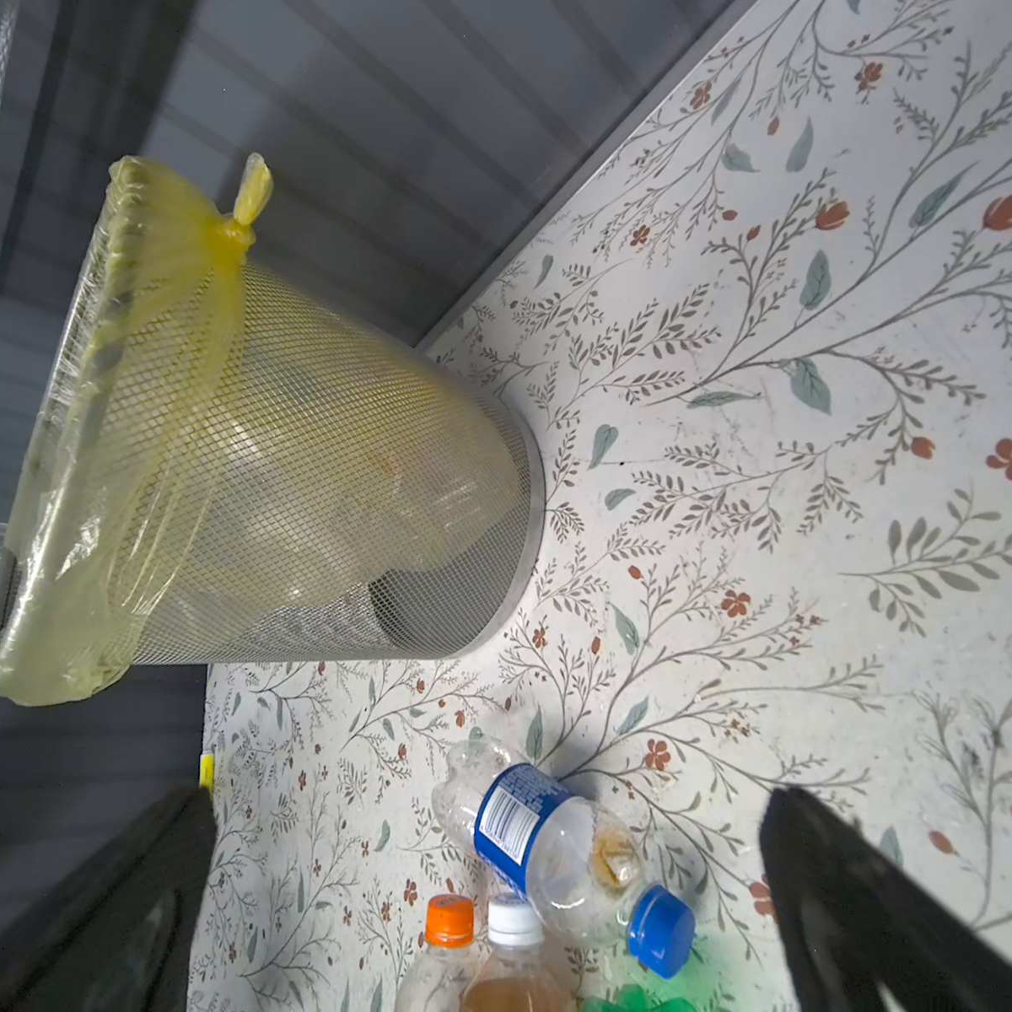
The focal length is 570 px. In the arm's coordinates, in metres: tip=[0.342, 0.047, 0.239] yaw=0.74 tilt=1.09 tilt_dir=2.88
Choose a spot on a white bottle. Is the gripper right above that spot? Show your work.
White bottle: pixel (554, 841)
Spot straight below the gripper: (880, 777)
Offset right in the picture: about -0.139 m
Offset up in the picture: about -0.033 m
Picture right, in the arm's axes = (cos(yaw), sin(yaw)) = (cos(0.74), sin(0.74)) = (0.738, 0.674)
Picture up, in the arm's axes = (-sin(yaw), cos(yaw)) = (-0.674, 0.738)
Move = offset right * picture right + offset up * picture up = -0.139 * (0.738, 0.674) + (-0.033) * (-0.674, 0.738) = (-0.080, -0.118) m
New position = tip + move = (0.342, 0.047) + (-0.080, -0.118) = (0.262, -0.071) m
Distance to move = sqrt((-0.080)^2 + (-0.118)^2) = 0.143 m
Lined up (within 0.02 m)? 0.143 >= 0.02, so no
